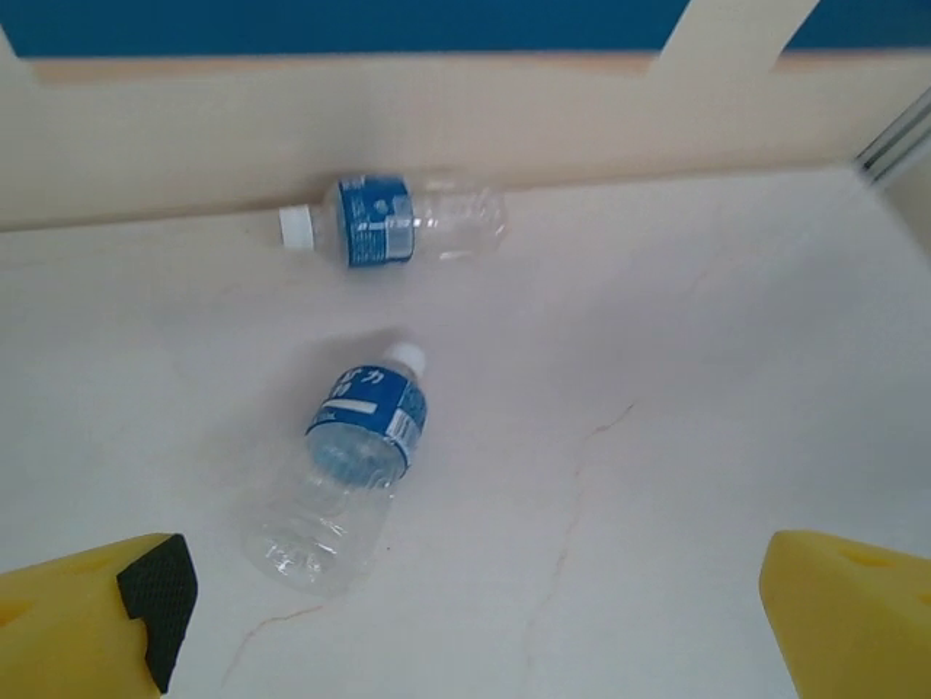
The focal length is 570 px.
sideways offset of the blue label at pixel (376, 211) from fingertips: 0.065 meters left
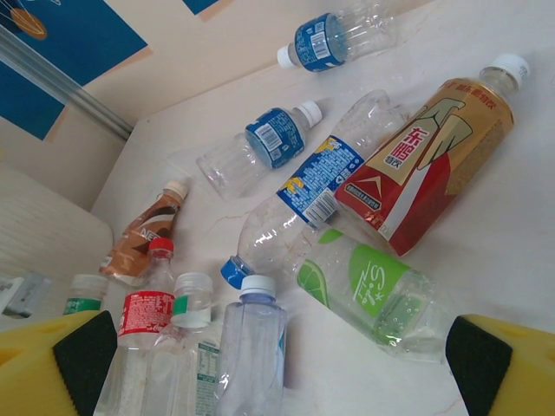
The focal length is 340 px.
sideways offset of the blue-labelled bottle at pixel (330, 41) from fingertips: 0.063 meters right
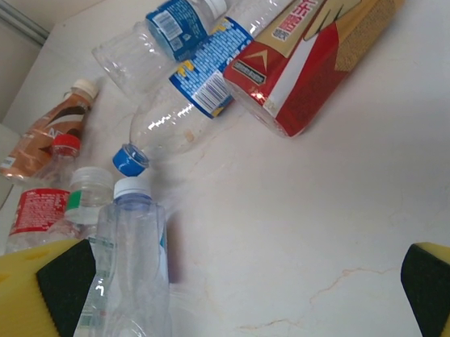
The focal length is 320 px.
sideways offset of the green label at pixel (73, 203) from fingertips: 0.165 meters left
